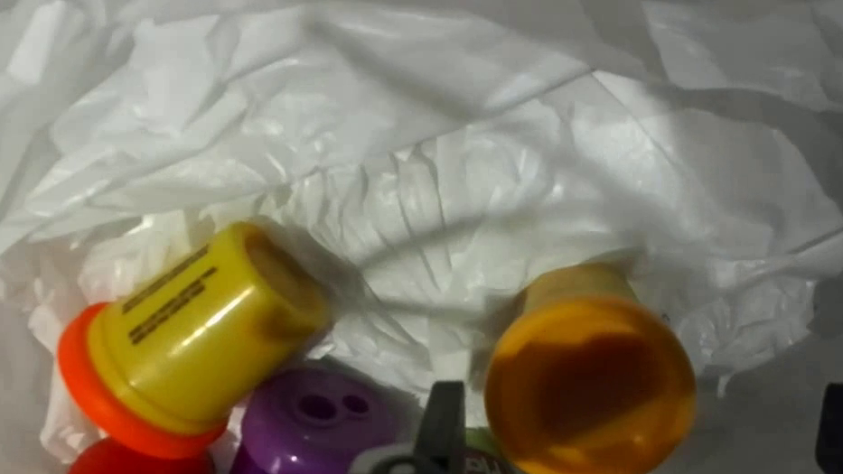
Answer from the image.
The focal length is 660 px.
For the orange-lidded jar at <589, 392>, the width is 0.051 metres.
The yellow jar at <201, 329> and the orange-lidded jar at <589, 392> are 0.100 metres apart.
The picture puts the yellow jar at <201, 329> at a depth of 0.171 metres.
